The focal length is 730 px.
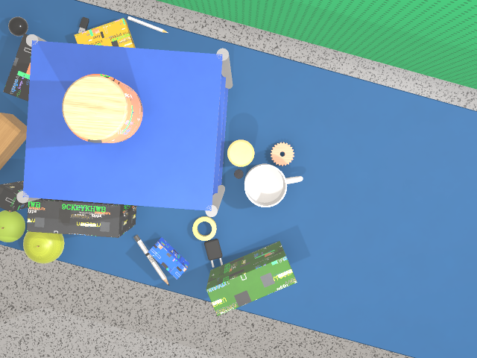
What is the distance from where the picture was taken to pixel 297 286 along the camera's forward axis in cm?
156.2

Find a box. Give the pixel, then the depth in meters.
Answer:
(80,218), 1.337 meters

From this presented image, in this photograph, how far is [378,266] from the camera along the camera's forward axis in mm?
1559

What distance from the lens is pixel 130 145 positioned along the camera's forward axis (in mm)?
1030

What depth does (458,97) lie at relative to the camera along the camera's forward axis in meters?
2.42

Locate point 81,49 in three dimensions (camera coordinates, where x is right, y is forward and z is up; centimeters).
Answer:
(-22.1, 102.4, 18.2)

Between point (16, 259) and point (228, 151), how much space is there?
130.7 cm

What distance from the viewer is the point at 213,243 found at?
154.4cm

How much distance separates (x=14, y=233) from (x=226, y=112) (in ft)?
1.66

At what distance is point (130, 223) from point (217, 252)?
19.6 cm

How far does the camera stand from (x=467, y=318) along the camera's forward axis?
1.56m

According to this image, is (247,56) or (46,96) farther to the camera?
(247,56)

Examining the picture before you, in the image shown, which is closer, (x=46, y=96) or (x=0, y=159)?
(x=46, y=96)

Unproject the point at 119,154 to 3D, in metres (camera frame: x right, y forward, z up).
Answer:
(-0.169, 1.030, 0.035)

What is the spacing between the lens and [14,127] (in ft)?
4.80

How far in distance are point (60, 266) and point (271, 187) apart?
1.16 m

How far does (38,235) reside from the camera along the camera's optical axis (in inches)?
58.47

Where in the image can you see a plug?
(213, 250)

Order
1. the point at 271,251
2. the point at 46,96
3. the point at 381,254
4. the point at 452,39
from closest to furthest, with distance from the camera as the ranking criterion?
the point at 46,96, the point at 271,251, the point at 381,254, the point at 452,39
